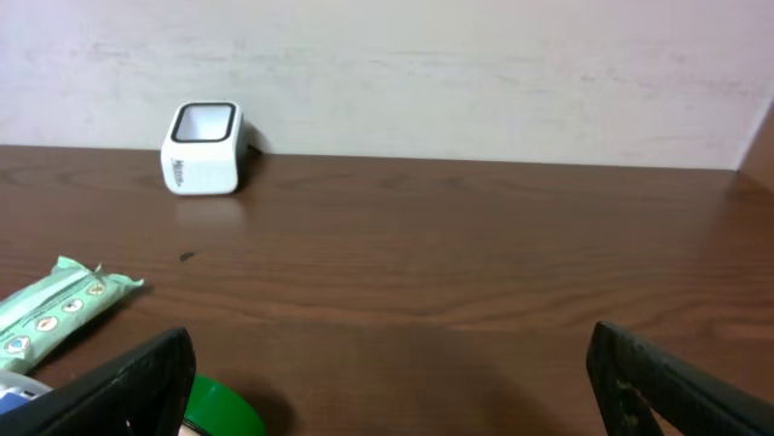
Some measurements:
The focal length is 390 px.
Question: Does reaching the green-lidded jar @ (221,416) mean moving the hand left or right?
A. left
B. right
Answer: A

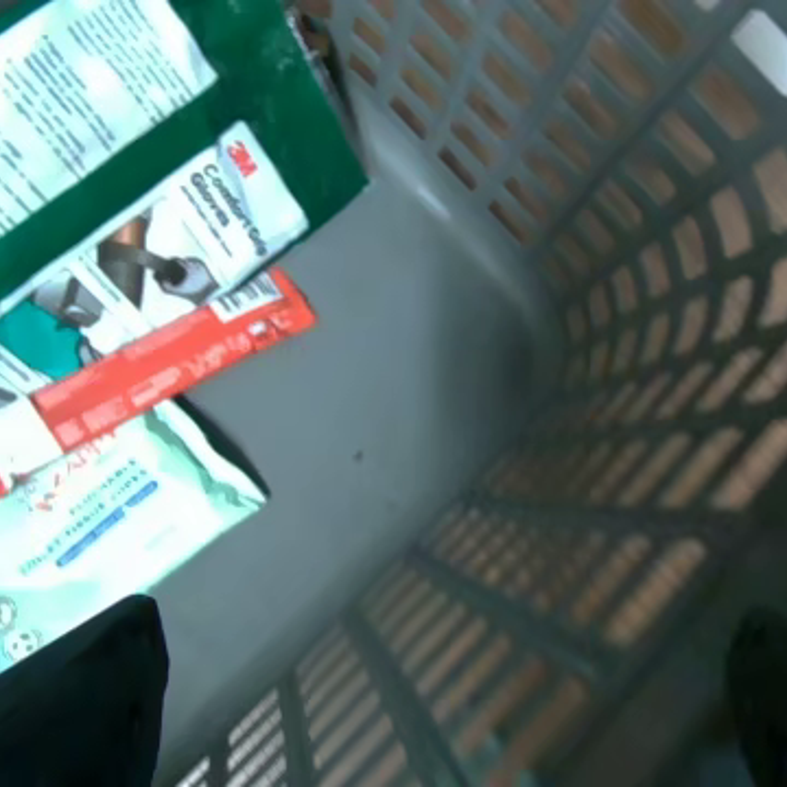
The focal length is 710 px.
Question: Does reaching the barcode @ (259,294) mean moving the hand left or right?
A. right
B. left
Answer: B

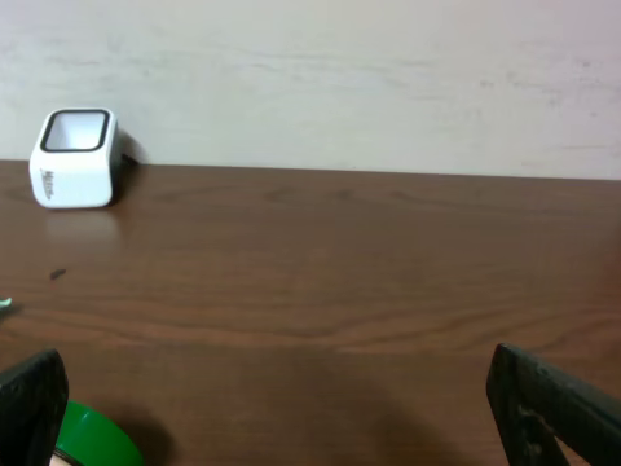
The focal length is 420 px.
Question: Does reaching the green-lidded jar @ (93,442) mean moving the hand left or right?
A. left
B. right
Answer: A

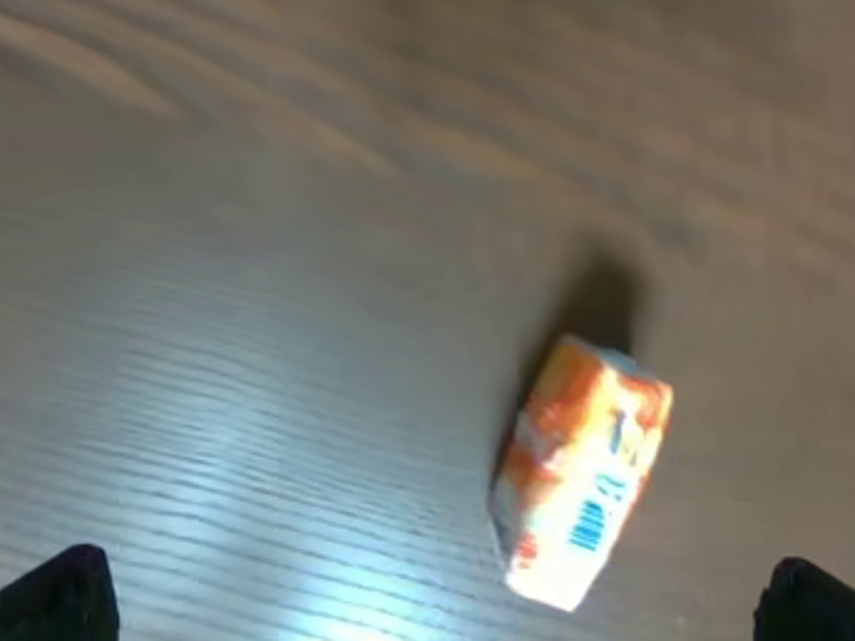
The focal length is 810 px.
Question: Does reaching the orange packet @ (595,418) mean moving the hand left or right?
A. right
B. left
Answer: A

